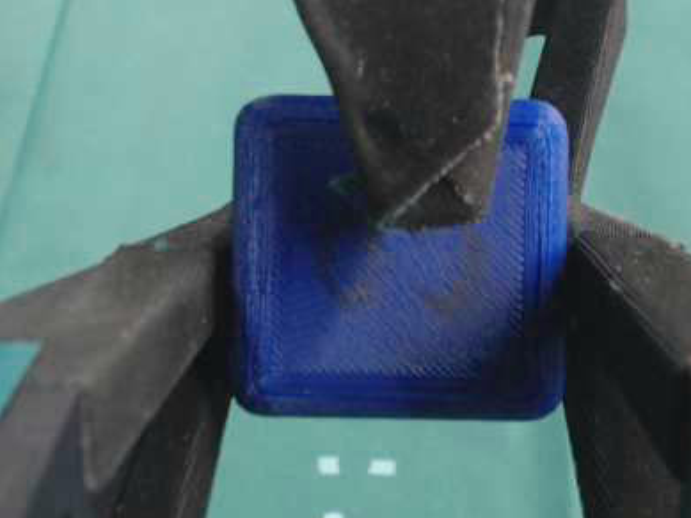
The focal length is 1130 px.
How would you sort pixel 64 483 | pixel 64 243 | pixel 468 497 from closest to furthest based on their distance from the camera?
pixel 64 483
pixel 468 497
pixel 64 243

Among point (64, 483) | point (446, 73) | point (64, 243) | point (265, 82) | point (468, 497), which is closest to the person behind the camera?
point (64, 483)

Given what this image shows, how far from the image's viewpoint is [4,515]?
8.0 centimetres

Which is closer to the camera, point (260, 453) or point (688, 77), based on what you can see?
point (260, 453)

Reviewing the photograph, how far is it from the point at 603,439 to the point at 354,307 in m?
0.033

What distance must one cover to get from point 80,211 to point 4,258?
0.038 metres

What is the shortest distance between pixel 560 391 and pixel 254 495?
306 mm

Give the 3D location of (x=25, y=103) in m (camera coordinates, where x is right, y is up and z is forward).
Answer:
(-0.150, 0.073, 0.532)

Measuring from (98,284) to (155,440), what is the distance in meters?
0.023

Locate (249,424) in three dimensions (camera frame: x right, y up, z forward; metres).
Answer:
(-0.037, -0.064, 0.445)

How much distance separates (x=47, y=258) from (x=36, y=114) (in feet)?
0.270

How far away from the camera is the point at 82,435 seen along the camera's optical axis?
9.2 centimetres

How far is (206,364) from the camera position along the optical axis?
0.458ft

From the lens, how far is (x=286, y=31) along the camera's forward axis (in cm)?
56.5

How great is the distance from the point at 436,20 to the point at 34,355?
1.95 inches

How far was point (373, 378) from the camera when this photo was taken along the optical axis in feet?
0.444

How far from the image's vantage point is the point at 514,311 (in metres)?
0.136

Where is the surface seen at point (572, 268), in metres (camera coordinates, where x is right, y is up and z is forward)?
(0.027, -0.001, 0.134)

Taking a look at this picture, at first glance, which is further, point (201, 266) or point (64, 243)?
point (64, 243)

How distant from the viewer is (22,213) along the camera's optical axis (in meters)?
0.496

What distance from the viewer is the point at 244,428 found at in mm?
444

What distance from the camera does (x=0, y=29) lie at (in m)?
0.557
